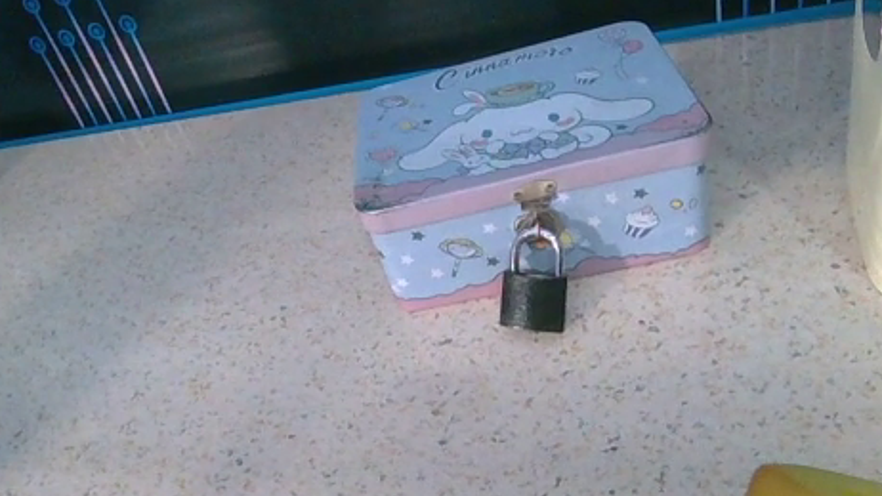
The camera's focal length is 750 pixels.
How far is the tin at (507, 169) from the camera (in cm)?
35.1
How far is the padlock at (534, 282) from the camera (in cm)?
37.5
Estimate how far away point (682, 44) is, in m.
0.538
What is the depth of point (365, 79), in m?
0.676
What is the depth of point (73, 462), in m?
0.402
